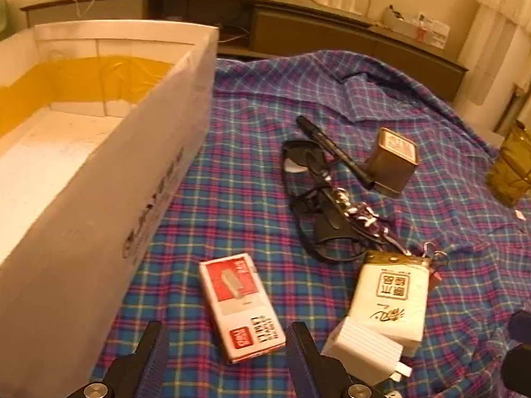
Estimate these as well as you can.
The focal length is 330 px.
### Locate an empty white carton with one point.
82,191

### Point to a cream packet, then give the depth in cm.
389,297, 18.8 centimeters

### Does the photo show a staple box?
Yep

